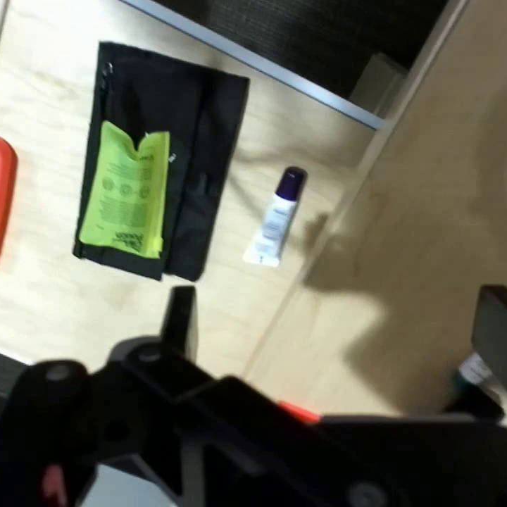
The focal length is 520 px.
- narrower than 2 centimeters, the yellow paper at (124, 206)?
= No.
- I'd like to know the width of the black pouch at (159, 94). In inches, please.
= 4.0
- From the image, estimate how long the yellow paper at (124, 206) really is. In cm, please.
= 8.5
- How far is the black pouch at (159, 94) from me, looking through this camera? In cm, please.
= 35.4
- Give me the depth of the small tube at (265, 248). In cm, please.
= 39.9
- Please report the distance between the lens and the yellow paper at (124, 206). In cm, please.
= 37.5
